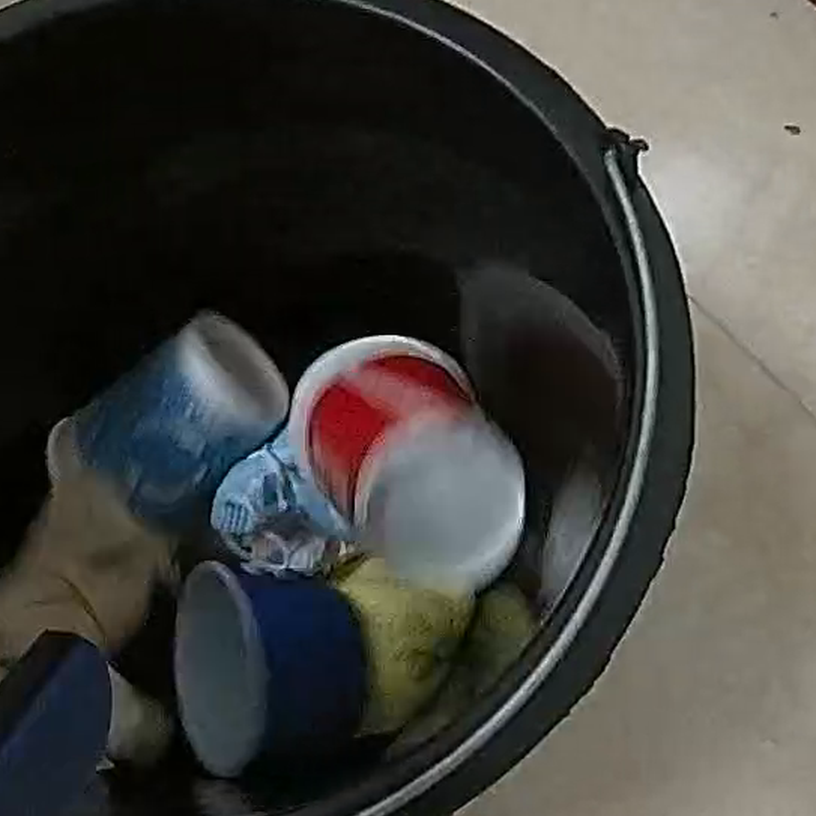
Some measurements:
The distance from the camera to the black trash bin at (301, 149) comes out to 290 millimeters.
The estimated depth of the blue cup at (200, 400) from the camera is 314 millimeters.
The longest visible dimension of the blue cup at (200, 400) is 75 millimeters.
